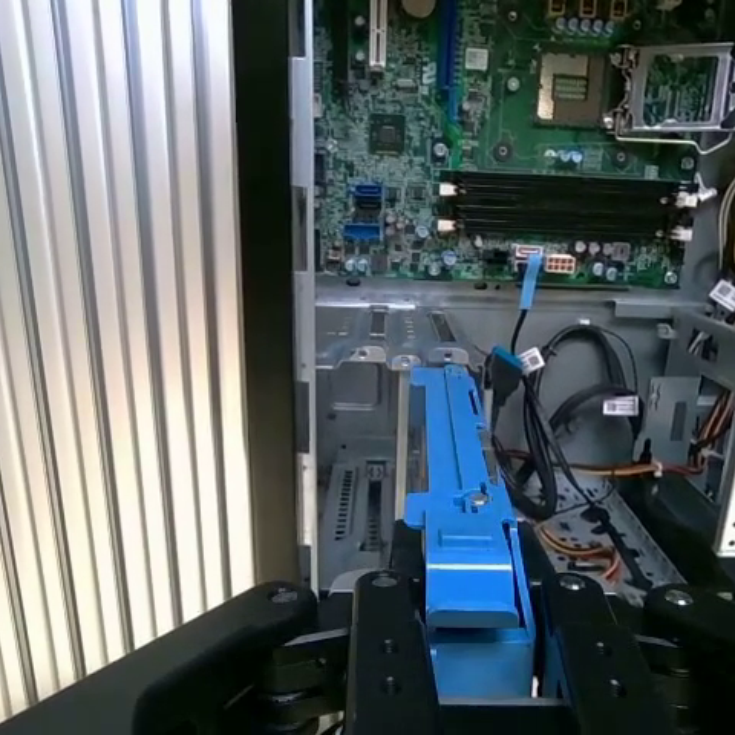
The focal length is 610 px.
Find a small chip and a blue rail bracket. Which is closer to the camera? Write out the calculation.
Small chip: at (386, 129), depth ≈ 36.2 cm
Blue rail bracket: at (478, 608), depth ≈ 11.4 cm
Compare the depths: 11.4 < 36.2
Closer to the camera: blue rail bracket
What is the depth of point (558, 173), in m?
0.376
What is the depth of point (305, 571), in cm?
27.3
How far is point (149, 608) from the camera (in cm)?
46.4
